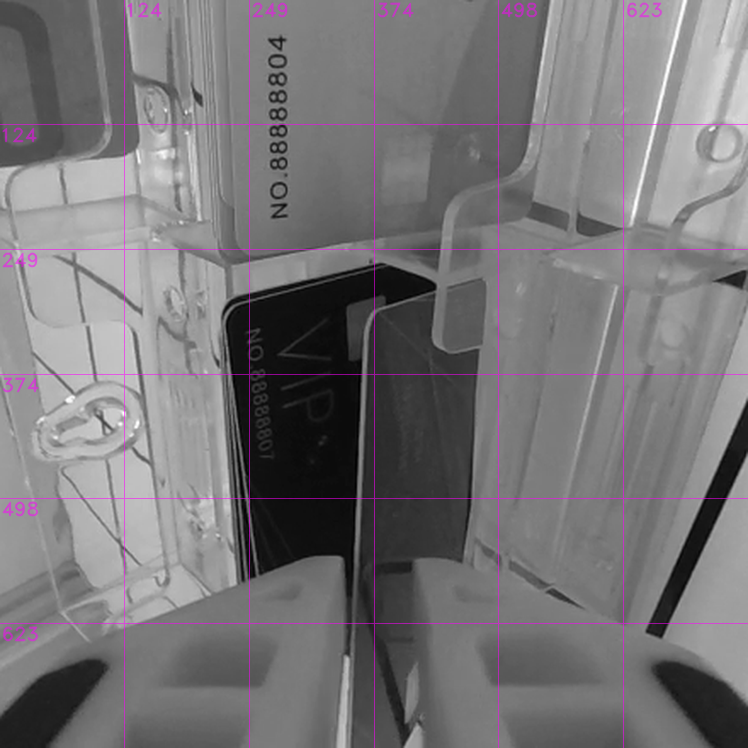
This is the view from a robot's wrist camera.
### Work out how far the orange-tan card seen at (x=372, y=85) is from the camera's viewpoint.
approximately 3.8 inches

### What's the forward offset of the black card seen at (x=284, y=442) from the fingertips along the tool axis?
approximately 1.2 inches

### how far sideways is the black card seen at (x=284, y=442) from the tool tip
left by 0.6 inches

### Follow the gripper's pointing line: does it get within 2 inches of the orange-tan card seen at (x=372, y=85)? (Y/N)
N

